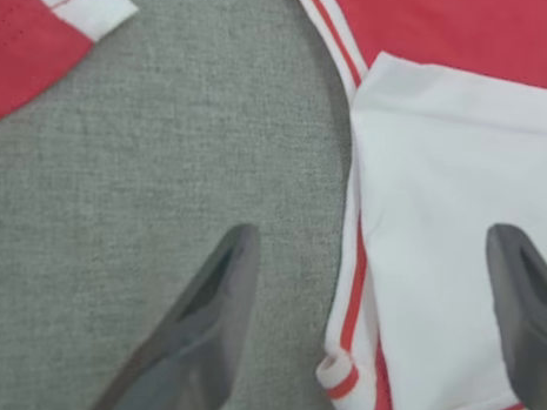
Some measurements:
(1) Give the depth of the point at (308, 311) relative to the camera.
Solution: It's about 151 mm away.
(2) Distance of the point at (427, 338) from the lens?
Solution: I'd say 144 mm.
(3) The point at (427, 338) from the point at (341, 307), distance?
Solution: About 24 mm apart.
